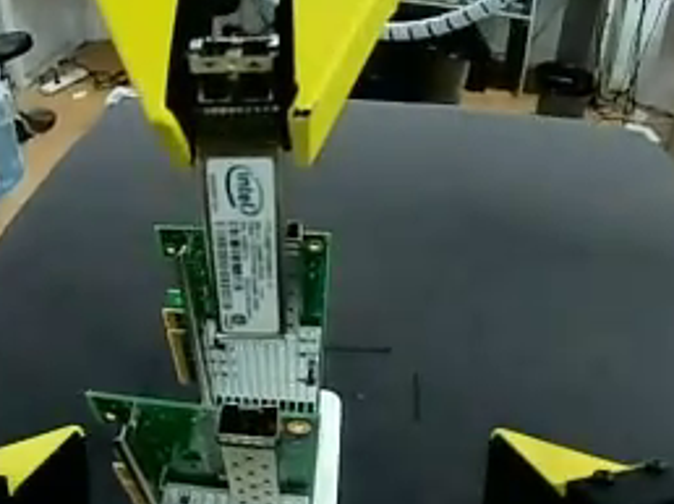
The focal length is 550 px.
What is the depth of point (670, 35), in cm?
174.0
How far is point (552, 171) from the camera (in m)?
0.51
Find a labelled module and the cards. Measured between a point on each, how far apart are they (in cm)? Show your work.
Labelled module: pixel (239, 220), depth ≈ 11.2 cm
Cards: pixel (218, 484), depth ≈ 16.4 cm
Difference across the image ≈ 8.4 cm
Depth difference = 16.4 - 11.2 = 5.2 cm
Straight-line distance = √(difference across the image² + depth difference²) = √(8.4² + 5.2²) = 9.9 cm
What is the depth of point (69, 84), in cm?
267.1
